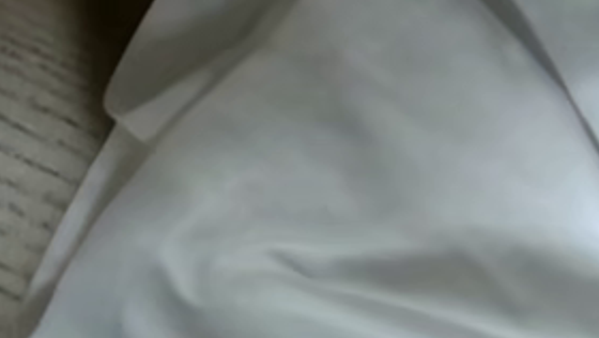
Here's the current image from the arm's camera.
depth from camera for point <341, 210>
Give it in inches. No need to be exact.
Point <341, 210> sits about 7in away.
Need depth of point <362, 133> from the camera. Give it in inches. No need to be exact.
I'd say 7in.
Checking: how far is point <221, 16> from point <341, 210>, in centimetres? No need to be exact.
They're about 6cm apart.
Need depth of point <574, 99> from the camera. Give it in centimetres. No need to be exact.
Point <574, 99> sits about 17cm away.
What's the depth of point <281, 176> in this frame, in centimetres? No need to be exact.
I'd say 17cm.
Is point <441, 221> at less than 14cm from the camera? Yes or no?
No.
